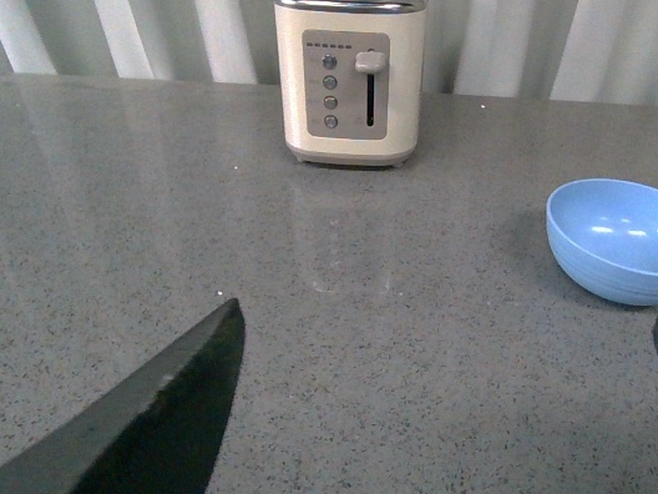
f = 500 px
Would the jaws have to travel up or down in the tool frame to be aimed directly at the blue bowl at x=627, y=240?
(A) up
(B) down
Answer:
(B)
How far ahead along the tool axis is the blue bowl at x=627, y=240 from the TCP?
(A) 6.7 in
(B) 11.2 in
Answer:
(B)
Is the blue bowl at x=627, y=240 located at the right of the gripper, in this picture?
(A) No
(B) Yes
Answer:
(B)
